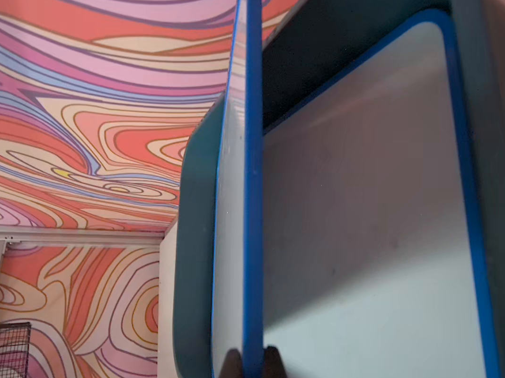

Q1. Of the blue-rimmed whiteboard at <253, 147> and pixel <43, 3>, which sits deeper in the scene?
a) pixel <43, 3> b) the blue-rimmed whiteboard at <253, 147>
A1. a) pixel <43, 3>

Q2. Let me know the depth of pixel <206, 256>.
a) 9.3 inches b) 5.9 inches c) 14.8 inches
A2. c) 14.8 inches

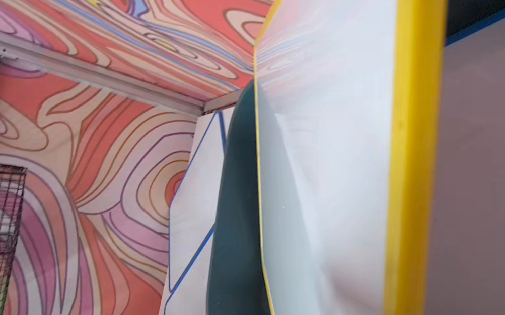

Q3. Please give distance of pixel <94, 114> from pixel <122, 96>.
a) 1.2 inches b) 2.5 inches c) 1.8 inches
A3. b) 2.5 inches

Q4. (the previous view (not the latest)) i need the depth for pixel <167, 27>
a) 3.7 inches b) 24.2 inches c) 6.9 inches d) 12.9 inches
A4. d) 12.9 inches

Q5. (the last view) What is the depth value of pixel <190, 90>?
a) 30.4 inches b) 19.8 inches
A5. a) 30.4 inches

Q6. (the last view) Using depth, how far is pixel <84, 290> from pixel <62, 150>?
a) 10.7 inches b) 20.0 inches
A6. a) 10.7 inches

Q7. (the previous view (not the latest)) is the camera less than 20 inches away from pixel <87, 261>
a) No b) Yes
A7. a) No

